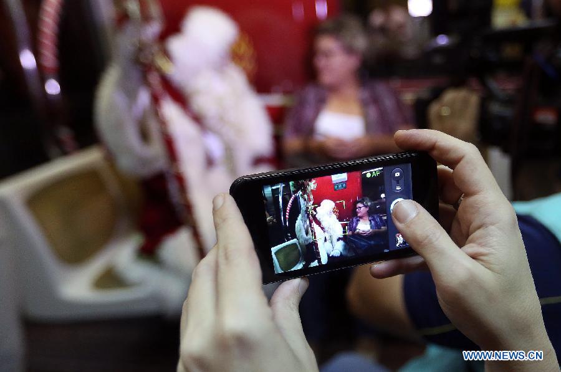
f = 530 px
the blurred person in background at (341, 102) width (real): 44 centimeters
